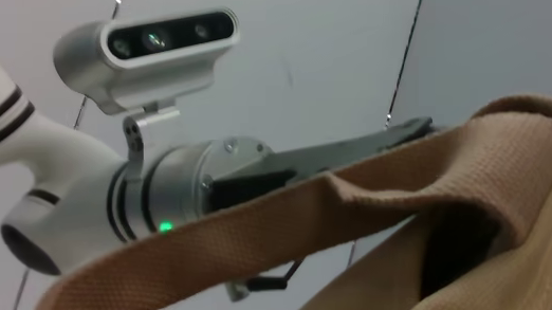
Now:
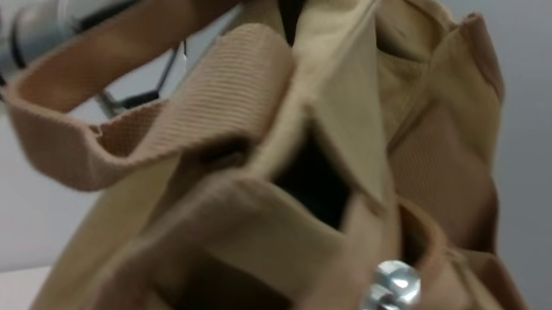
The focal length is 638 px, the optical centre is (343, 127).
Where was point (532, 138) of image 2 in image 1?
out of view
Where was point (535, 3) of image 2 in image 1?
out of view
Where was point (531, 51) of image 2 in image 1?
out of view
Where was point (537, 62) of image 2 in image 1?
out of view
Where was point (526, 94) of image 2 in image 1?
out of view
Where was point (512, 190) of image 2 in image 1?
out of view
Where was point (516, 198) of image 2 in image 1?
out of view
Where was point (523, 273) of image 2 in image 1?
out of view
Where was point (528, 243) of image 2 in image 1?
out of view
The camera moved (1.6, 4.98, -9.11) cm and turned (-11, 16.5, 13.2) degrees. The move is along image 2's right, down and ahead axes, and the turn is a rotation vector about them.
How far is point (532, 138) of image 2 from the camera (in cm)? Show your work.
Same point in image 1: out of view, so can't triangulate
Depth ≈ 64.2 cm
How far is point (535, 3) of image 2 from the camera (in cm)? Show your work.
Same point in image 1: out of view, so can't triangulate
Depth ≈ 63.7 cm
